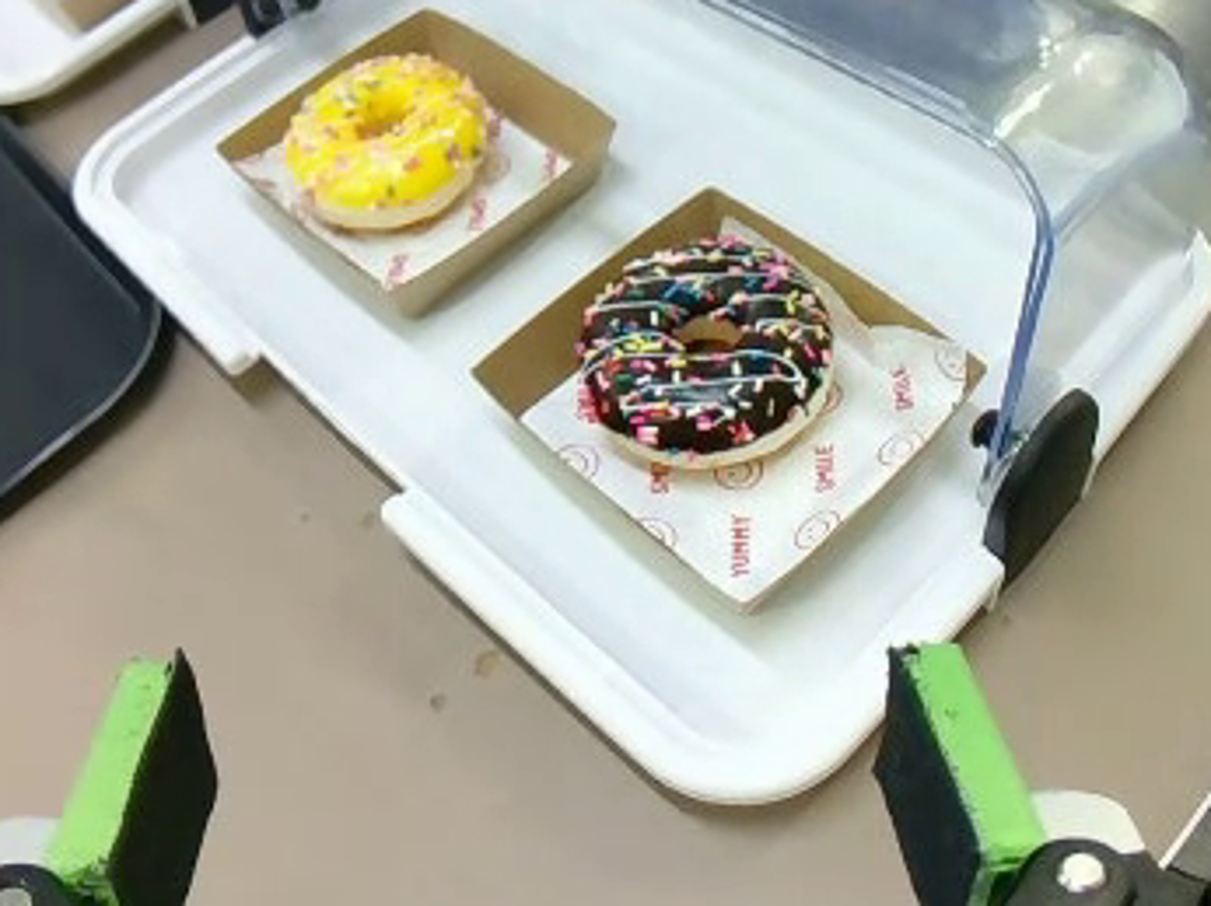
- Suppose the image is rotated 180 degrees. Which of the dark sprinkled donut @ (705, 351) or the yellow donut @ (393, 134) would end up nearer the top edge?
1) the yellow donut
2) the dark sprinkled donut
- 2
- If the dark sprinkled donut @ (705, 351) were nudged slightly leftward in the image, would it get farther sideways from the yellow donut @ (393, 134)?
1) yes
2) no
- 2
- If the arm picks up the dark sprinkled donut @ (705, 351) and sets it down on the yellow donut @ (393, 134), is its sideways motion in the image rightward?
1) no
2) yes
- 1
